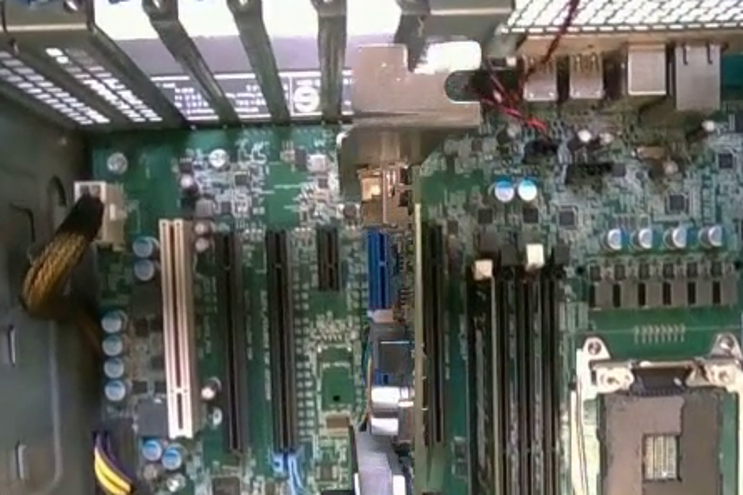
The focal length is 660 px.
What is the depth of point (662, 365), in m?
0.27
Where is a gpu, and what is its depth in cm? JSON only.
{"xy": [378, 469], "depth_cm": 14.1}
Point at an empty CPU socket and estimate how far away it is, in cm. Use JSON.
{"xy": [662, 460], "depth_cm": 27.3}
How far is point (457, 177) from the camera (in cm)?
26.8
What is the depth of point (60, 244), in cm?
20.2
